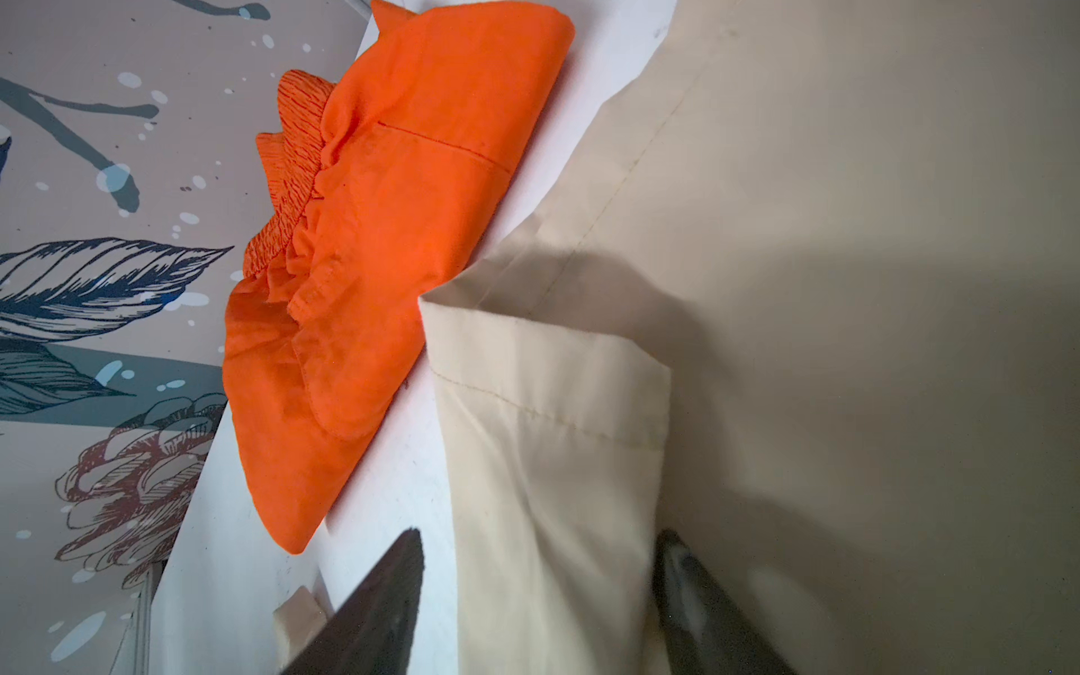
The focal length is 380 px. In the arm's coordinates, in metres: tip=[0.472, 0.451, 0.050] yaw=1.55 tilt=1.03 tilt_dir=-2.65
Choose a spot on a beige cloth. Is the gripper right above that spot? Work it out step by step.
Beige cloth: at (808, 216)
Where the gripper would land: (533, 548)
Offset right in the image ≈ 0.071 m
Offset up in the image ≈ 0.074 m
Image right, in the arm's axes = (cos(yaw), sin(yaw)) = (cos(1.55), sin(1.55)) = (0.021, 1.000)
Image up, in the arm's axes = (-sin(yaw), cos(yaw)) = (-1.000, 0.021)
Move = offset right · image right + offset up · image up = 0.071 · (0.021, 1.000) + 0.074 · (-1.000, 0.021) = (-0.073, 0.073) m
Target = tip + move = (0.472, 0.451) + (-0.073, 0.073) = (0.399, 0.524) m
Length of the move = √((-0.073)² + 0.073²) = 0.103 m
Lined up (within 0.02 m)? 0.103 ≥ 0.02, so no
